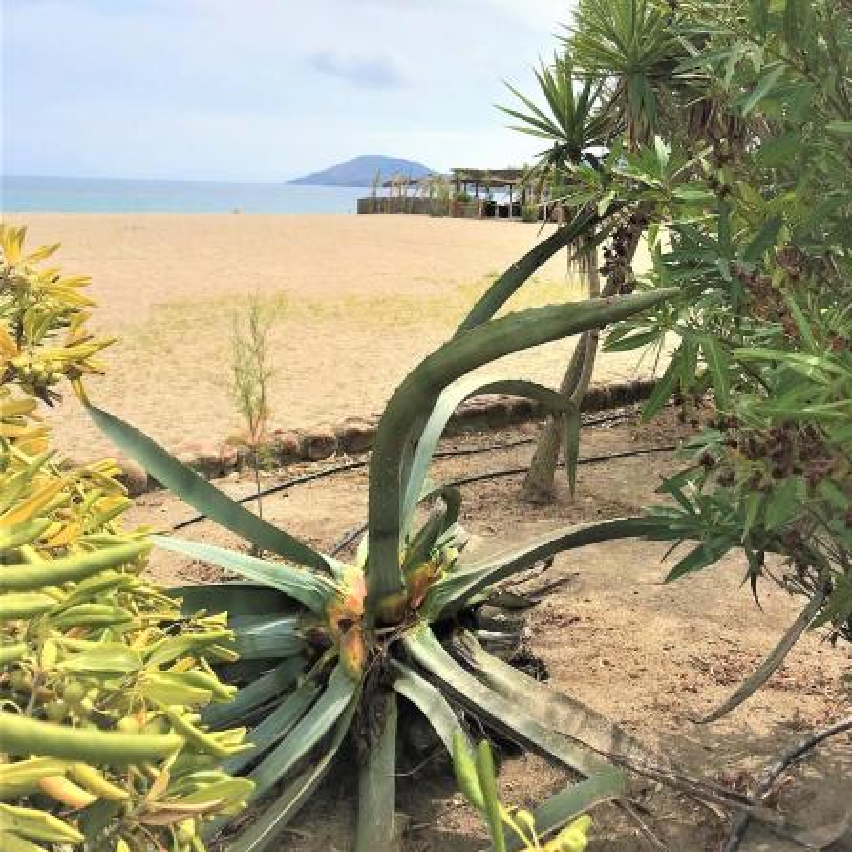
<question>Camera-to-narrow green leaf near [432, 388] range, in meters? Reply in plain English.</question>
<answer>That's 3.98 m.</answer>
